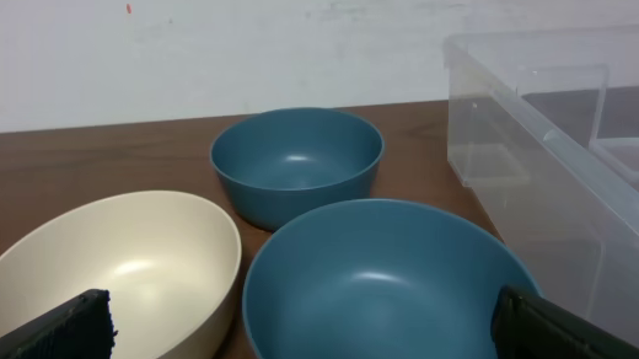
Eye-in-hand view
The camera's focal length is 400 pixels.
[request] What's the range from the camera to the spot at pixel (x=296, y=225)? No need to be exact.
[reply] ~29 cm.
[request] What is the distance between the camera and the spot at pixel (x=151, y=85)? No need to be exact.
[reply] ~56 cm.
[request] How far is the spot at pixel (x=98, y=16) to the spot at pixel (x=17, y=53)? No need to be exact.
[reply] ~13 cm.
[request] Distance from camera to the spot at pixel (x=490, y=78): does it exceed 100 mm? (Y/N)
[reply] Y.
